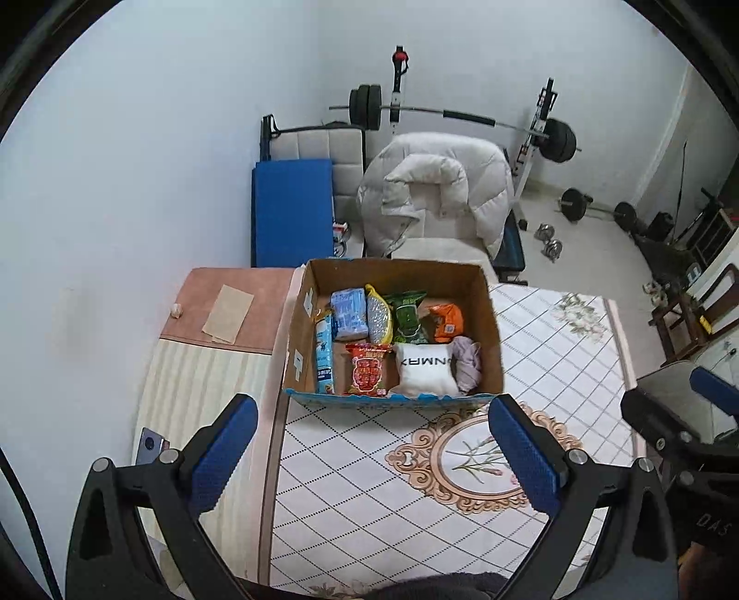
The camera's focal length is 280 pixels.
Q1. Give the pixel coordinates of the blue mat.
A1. (291, 212)

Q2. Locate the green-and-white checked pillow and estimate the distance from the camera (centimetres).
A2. This photo doesn't show any green-and-white checked pillow.

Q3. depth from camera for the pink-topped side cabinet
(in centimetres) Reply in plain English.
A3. 59.2 cm, roughly.

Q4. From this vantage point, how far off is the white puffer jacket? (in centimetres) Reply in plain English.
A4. About 87.4 cm from the camera.

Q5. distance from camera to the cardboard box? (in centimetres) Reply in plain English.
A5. The depth is 49.1 cm.

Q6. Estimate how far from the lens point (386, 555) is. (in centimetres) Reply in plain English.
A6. About 34.0 cm.

